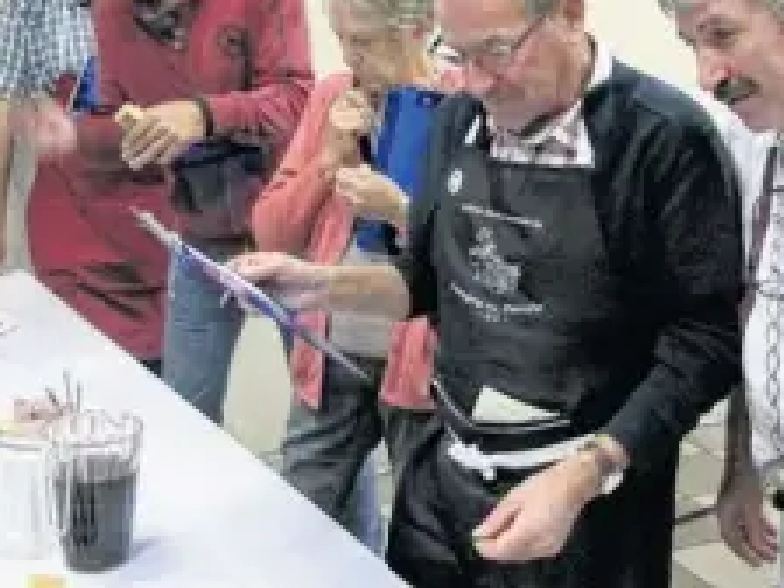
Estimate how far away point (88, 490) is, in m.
1.415
